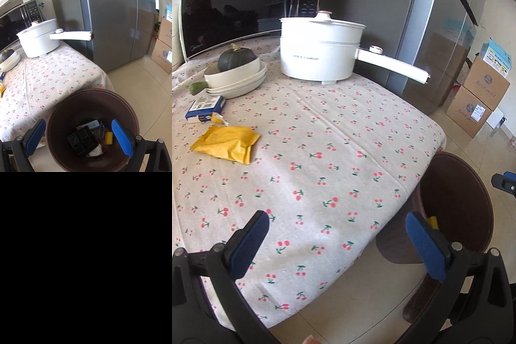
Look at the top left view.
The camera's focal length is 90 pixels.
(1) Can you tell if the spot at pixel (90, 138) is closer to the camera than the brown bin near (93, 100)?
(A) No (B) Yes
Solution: A
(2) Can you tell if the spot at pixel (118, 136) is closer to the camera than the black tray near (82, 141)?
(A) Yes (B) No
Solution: A
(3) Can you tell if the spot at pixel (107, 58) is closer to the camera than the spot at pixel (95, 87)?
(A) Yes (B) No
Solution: B
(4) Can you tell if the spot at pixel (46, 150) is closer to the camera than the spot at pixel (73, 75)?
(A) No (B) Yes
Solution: A
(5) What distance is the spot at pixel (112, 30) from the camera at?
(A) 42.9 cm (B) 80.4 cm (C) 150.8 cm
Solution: A
